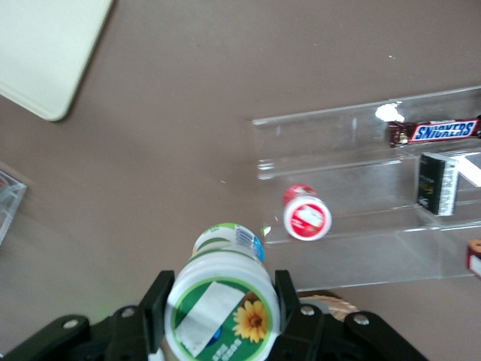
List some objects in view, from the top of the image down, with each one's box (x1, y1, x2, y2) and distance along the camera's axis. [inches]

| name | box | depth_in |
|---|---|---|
| white plastic tray | [0, 0, 112, 121] | 19.4 |
| clear plastic tray | [253, 87, 481, 290] | 15.0 |
| snickers bar | [388, 115, 481, 147] | 17.7 |
| black small box | [417, 153, 458, 216] | 14.4 |
| clear plastic tray | [0, 170, 26, 244] | 21.6 |
| red white small bottle | [283, 184, 332, 241] | 14.0 |

